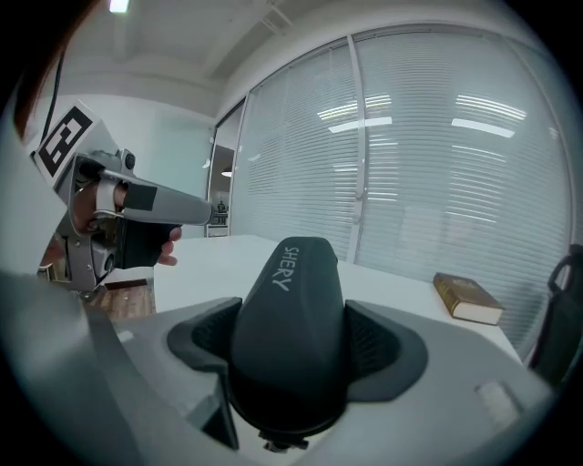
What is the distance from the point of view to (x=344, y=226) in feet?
1.939

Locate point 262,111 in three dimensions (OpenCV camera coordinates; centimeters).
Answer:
(-25.4, -101.4, 93.2)

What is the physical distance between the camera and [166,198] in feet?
0.279

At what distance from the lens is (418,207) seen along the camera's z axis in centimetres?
39.6

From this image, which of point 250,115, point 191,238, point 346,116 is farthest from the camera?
point 191,238

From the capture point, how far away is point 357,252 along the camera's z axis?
0.547 metres

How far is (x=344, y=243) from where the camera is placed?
0.592m

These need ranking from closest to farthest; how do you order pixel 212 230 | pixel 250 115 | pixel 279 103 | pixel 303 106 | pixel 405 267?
pixel 405 267 < pixel 303 106 < pixel 279 103 < pixel 250 115 < pixel 212 230

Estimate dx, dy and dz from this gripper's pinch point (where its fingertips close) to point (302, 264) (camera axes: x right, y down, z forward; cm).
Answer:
(1.5, -2.6, 0.3)

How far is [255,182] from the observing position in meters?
0.984

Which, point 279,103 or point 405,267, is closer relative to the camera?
point 405,267

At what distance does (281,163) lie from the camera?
2.696ft

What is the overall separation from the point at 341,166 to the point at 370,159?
0.135 meters

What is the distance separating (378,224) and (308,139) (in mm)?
584

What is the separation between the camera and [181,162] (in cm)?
143.7

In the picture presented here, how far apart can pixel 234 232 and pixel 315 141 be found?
0.980 m

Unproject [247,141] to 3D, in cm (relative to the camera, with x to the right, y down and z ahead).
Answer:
(-40.1, -79.2, 105.5)

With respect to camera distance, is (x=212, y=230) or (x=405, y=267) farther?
(x=212, y=230)

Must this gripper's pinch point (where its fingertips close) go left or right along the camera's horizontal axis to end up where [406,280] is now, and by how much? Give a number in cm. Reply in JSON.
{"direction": "right", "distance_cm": 41.2}

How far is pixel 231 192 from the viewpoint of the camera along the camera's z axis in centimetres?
120.4

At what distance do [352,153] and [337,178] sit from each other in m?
0.136

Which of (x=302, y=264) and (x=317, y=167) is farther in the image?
(x=317, y=167)

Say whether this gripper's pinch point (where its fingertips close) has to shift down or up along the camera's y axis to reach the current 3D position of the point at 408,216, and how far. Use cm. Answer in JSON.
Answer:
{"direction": "up", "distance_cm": 10.9}

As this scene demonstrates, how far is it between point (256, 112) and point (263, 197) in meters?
0.842

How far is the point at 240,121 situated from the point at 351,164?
48.57 inches

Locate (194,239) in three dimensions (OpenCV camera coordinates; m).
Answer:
(-0.542, 0.048, 0.663)

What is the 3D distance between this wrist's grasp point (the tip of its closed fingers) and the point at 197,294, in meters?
0.270
